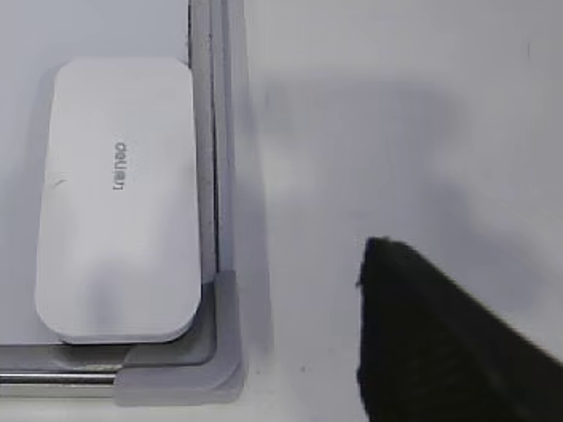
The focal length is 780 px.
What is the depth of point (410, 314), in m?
0.100
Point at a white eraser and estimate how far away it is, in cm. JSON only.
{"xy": [120, 196], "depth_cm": 30.6}
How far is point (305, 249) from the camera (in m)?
0.325
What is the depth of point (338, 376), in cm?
29.5
